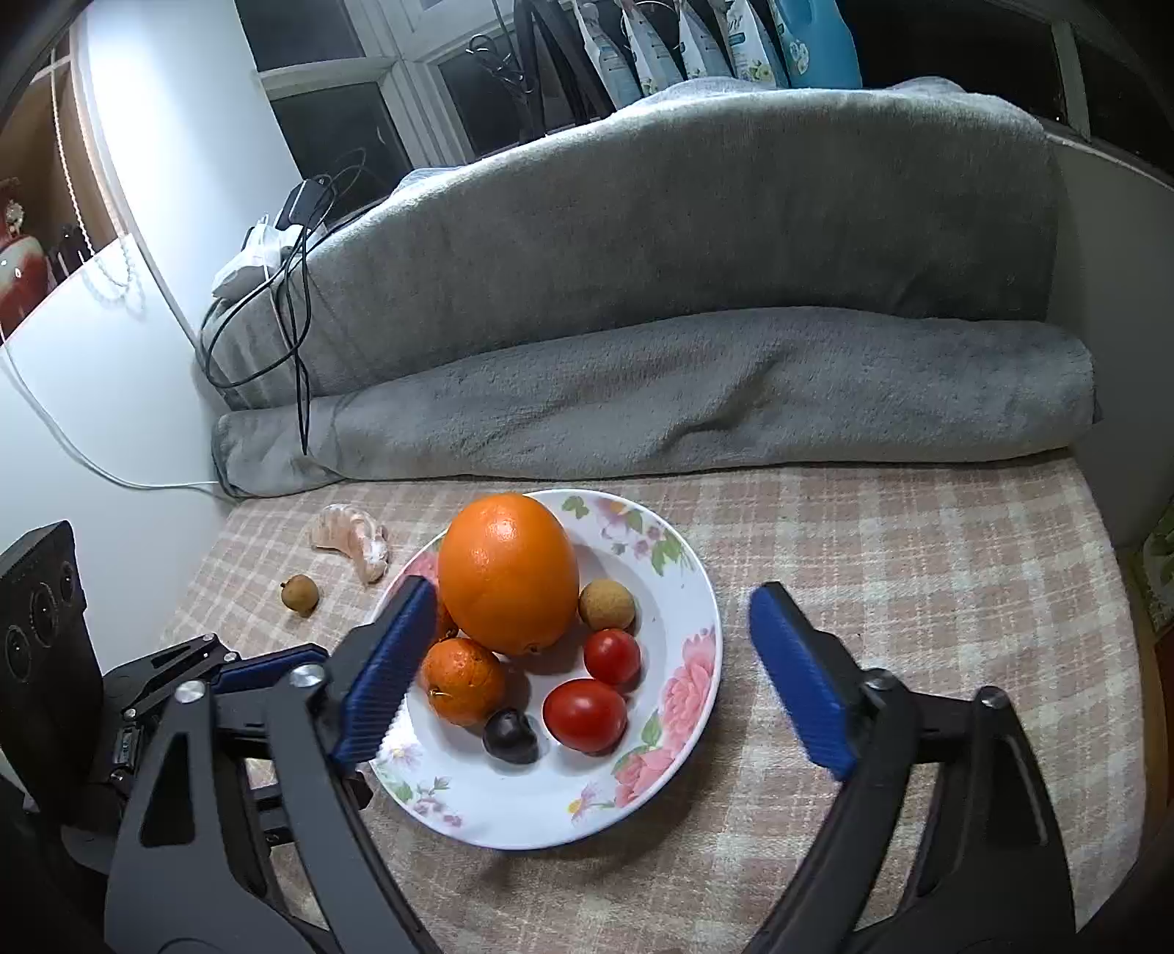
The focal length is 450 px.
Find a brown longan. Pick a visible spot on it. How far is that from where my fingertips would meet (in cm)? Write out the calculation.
Where the fingertips would meet: pixel (593, 587), depth ≈ 12.9 cm
Brown longan: pixel (607, 605), depth ≈ 19.2 cm
Forward = object depth - fingertip depth = 19.2 - 12.9 = 6.3 cm
Right of the fingertips ≈ 0.6 cm
Down from the fingertips ≈ 2.6 cm
Straight-line distance = √(forward² + right² + down²) = √(6.3² + 0.6² + 2.6²) = 6.8 cm
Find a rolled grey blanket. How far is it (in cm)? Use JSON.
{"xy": [660, 381], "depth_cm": 25.9}
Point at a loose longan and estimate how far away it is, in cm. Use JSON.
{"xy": [300, 594], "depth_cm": 27.3}
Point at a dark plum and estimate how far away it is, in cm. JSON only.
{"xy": [510, 734], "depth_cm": 16.5}
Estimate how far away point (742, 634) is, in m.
0.189
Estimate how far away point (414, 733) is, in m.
0.174
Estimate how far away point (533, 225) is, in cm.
24.0
